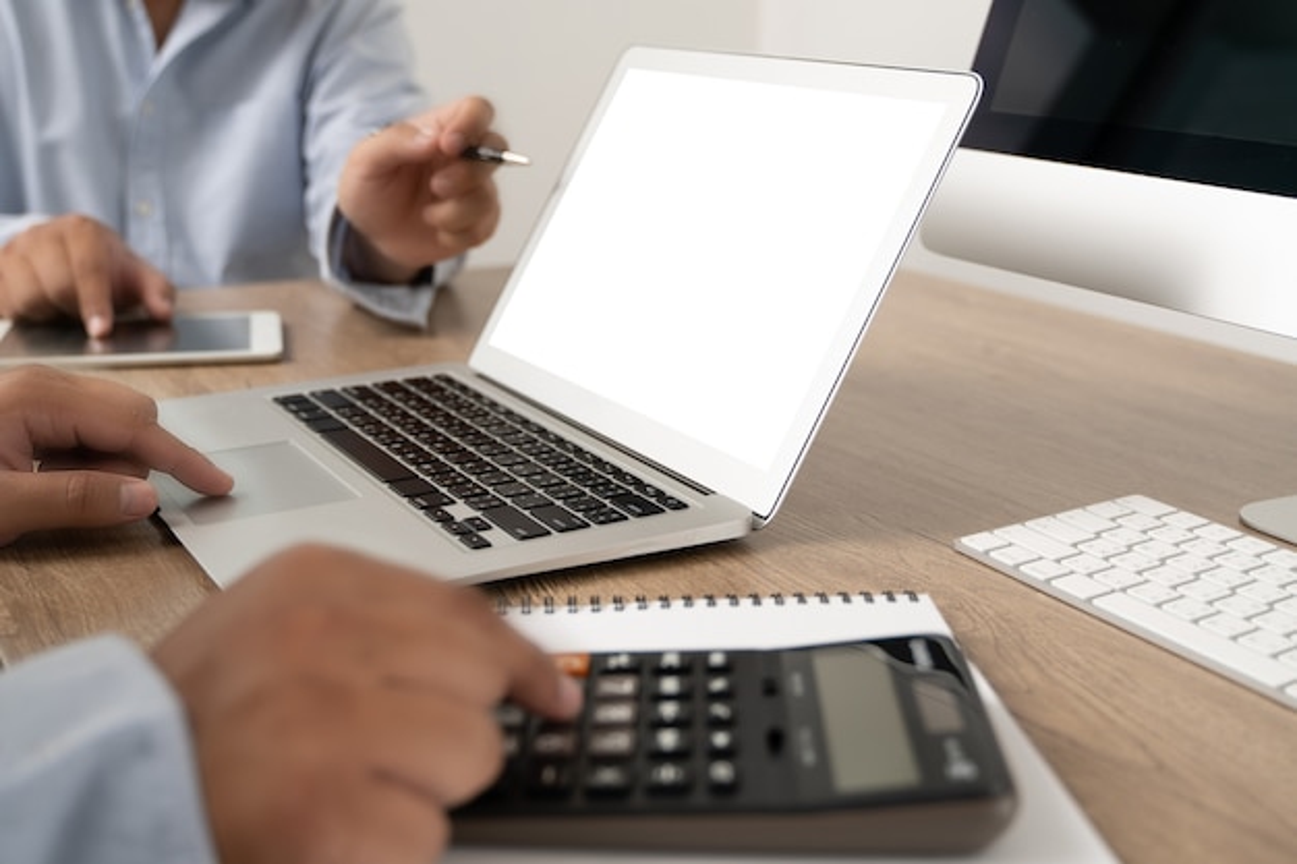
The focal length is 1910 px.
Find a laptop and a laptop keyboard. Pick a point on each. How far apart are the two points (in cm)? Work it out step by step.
Laptop: at (612, 340), depth ≈ 90.5 cm
Laptop keyboard: at (475, 458), depth ≈ 84.8 cm
Difference across the image ≈ 8.1 cm
Depth difference = 90.5 − 84.8 = 5.7 cm
Total distance = √(difference across the image² + depth difference²) = √(8.1² + 5.7²) = 9.9 cm
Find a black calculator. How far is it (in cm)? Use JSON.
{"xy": [757, 757], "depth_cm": 59.8}
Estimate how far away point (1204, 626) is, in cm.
71.1
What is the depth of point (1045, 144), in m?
0.932
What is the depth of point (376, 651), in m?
0.584
